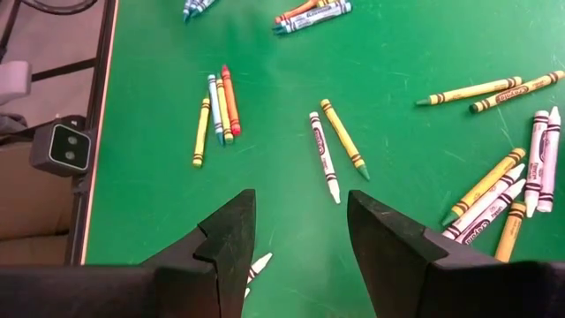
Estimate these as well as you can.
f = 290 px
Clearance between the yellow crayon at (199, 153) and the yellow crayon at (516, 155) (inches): 9
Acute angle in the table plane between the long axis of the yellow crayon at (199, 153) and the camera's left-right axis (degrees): 88
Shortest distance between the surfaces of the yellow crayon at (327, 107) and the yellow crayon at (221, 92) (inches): 4
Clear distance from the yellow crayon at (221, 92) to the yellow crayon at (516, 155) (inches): 8
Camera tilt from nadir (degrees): 24
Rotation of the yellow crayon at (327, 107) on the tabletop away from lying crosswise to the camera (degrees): 67
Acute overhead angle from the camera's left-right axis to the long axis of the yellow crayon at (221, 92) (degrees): 77
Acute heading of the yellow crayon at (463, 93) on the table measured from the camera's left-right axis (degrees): 8
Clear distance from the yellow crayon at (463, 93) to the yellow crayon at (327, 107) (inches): 3
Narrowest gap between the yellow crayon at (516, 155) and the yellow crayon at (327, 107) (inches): 3
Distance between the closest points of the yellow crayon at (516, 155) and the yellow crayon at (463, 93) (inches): 2
